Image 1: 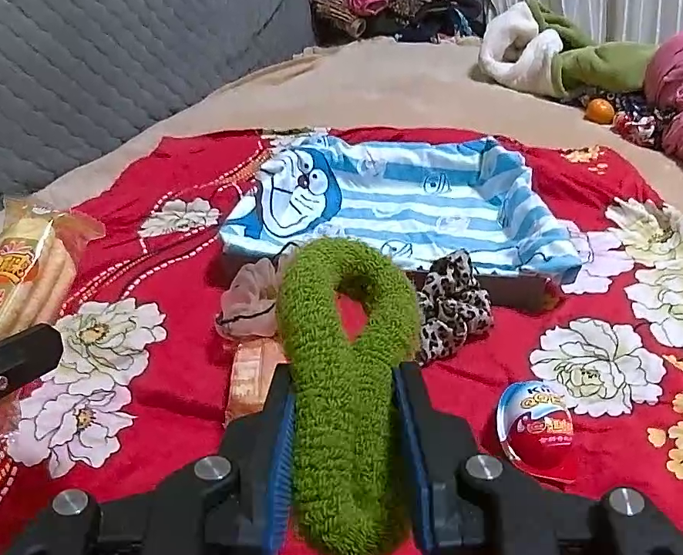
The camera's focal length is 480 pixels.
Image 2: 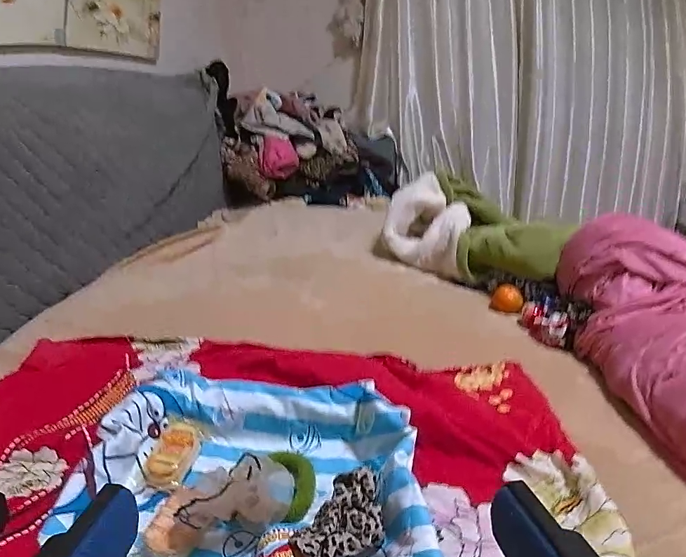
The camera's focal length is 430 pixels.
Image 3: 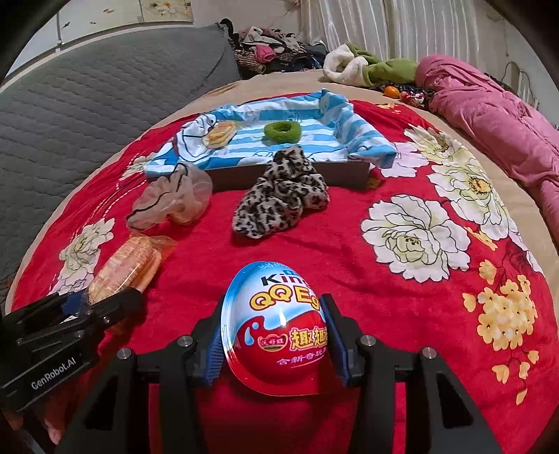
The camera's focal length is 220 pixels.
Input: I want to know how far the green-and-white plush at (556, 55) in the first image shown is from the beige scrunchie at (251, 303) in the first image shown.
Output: about 97.9 centimetres
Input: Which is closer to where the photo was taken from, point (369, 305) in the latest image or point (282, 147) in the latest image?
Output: point (369, 305) in the latest image
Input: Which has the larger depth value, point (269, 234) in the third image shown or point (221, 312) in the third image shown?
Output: point (269, 234) in the third image shown
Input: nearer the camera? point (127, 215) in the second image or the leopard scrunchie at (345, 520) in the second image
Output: the leopard scrunchie at (345, 520) in the second image
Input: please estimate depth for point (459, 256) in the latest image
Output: about 13.8 centimetres
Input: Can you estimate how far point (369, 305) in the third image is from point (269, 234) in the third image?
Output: about 9.9 centimetres
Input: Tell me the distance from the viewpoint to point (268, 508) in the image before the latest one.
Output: about 30.0 centimetres
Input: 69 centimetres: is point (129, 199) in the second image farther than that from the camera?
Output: yes
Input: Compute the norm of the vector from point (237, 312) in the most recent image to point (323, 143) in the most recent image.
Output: about 30.5 centimetres
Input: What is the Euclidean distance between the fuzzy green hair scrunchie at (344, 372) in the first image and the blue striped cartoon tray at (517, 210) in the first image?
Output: about 42.9 centimetres
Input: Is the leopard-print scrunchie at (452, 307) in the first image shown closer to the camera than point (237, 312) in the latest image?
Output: no
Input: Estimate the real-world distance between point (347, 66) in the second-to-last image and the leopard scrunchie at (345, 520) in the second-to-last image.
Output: about 262.8 centimetres
